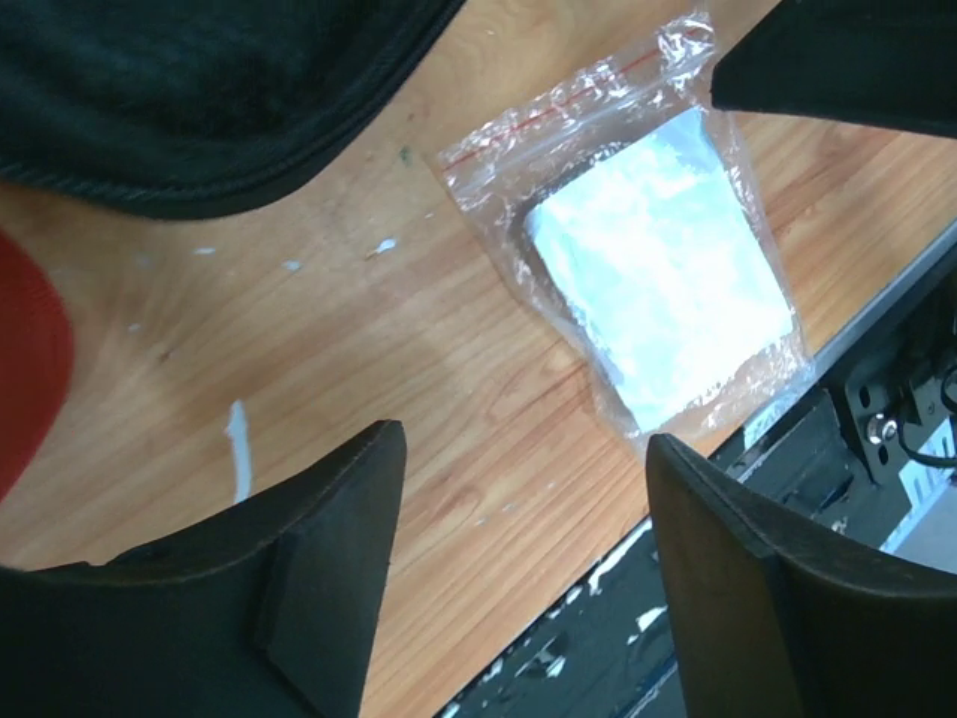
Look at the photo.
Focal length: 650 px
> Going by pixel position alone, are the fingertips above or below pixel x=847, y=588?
above
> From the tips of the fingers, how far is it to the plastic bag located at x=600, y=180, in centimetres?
9
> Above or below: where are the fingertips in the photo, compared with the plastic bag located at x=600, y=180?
below
